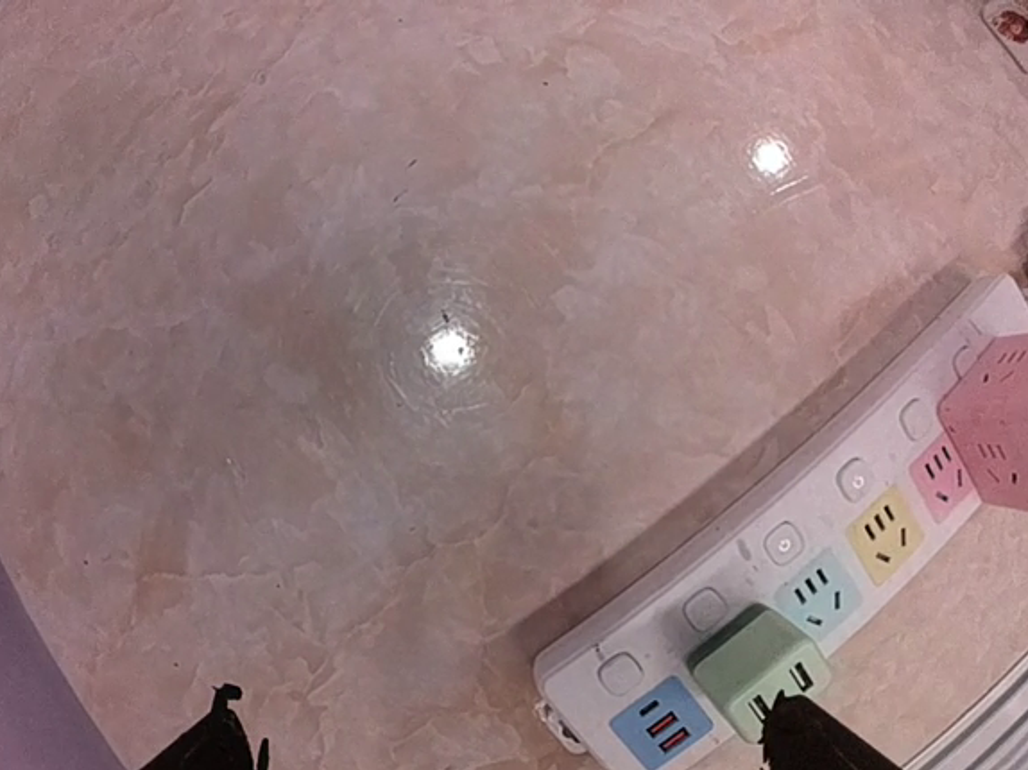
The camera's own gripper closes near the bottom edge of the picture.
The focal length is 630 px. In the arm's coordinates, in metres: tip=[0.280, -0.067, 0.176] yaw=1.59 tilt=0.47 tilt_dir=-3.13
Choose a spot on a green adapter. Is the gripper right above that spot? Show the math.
Green adapter: pixel (758, 667)
Going straight down, the gripper lands at: (502, 557)
Offset right in the image ≈ 0.086 m
Offset up in the image ≈ -0.031 m
Image right, in the arm's axes = (cos(yaw), sin(yaw)) = (cos(1.59), sin(1.59)) = (-0.019, 1.000)
Image up, in the arm's axes = (-sin(yaw), cos(yaw)) = (-1.000, -0.019)
Move = offset right × image right + offset up × image up = 0.086 × (-0.019, 1.000) + (-0.031) × (-1.000, -0.019) = (0.029, 0.087) m
New position = tip + move = (0.280, -0.067) + (0.029, 0.087) = (0.309, 0.020) m
Distance to move = √(0.029² + 0.087²) = 0.092 m
Lined up (within 0.02 m)? 0.092 ≥ 0.02, so no
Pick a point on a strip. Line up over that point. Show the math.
Strip: pixel (765, 600)
Going straight down, the gripper lands at: (502, 557)
Offset right in the image ≈ 0.106 m
Offset up in the image ≈ -0.018 m
Image right, in the arm's axes = (cos(yaw), sin(yaw)) = (cos(1.59), sin(1.59)) = (-0.019, 1.000)
Image up, in the arm's axes = (-sin(yaw), cos(yaw)) = (-1.000, -0.019)
Move = offset right × image right + offset up × image up = 0.106 × (-0.019, 1.000) + (-0.018) × (-1.000, -0.019) = (0.016, 0.106) m
New position = tip + move = (0.280, -0.067) + (0.016, 0.106) = (0.296, 0.039) m
Distance to move = √(0.016² + 0.106²) = 0.107 m
Lined up already (within 0.02 m)? 0.107 ≥ 0.02, so no
